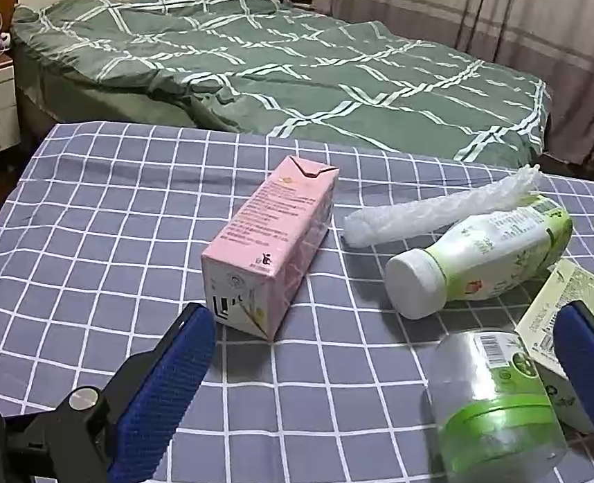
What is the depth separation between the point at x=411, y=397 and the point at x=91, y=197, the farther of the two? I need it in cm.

9.9 centimeters

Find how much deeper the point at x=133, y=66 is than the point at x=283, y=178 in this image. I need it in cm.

81.9 centimeters

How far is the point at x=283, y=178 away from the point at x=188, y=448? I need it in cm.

17.1 centimeters

